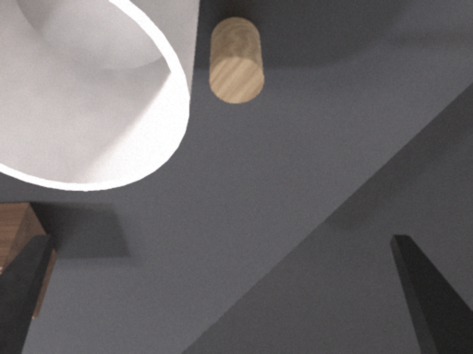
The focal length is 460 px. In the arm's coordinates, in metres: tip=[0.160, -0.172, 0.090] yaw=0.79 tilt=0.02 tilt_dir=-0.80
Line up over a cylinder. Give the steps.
Cylinder: at (236, 61)
Where the gripper would land: (224, 89)
Error right in the image ≈ 0.004 m
Error up in the image ≈ 0.013 m
Image right, in the arm's axes = (cos(yaw), sin(yaw)) = (cos(0.79), sin(0.79)) = (0.704, 0.710)
Image up, in the arm's axes = (-sin(yaw), cos(yaw)) = (-0.710, 0.704)
Move = error right · image right + error up · image up = 0.004 · (0.704, 0.710) + 0.013 · (-0.710, 0.704) = (-0.006, 0.012) m
Goal = tip + move = (0.160, -0.172) + (-0.006, 0.012) = (0.154, -0.160) m
Length of the move = √((-0.006)² + 0.012²) = 0.013 m
Lined up already (within 0.02 m)? 0.013 < 0.02, so yes
